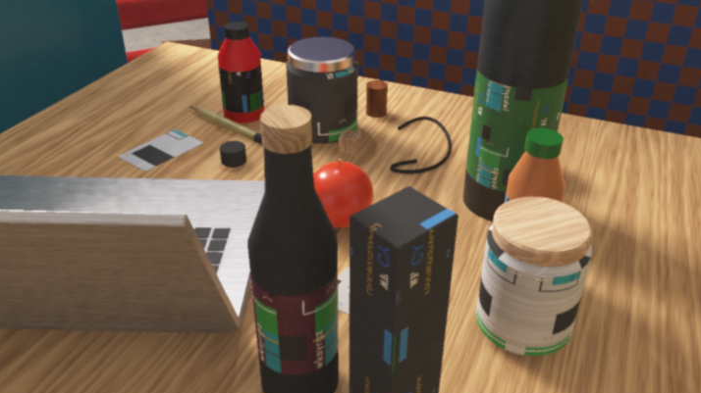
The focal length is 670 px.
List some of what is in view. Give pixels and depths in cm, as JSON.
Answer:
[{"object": "jar", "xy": [324, 85], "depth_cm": 78.7}, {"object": "bottle", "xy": [294, 270], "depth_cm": 43.0}, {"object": "card", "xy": [160, 150], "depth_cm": 82.1}, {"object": "cylinder", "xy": [233, 154], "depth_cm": 78.0}]

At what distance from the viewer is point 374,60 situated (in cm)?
114.1

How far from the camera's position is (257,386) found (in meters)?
0.526

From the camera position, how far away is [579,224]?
0.515m

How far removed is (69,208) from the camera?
0.701 m

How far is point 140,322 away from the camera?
0.556 meters

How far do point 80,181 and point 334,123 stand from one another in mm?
293

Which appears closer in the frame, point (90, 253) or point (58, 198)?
point (90, 253)

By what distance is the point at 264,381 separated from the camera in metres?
0.507

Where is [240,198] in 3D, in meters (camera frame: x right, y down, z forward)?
(-0.117, 0.002, 0.717)

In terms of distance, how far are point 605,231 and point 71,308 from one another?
50.7 centimetres

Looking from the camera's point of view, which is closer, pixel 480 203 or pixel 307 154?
pixel 307 154

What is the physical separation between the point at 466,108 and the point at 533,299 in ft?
1.506

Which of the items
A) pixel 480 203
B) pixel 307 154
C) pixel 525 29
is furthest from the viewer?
pixel 480 203

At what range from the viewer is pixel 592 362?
544 mm

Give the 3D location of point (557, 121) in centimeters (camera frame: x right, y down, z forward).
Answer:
(20.2, -7.4, 64.9)

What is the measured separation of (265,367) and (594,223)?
391mm

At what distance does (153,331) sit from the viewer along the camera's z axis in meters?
0.571
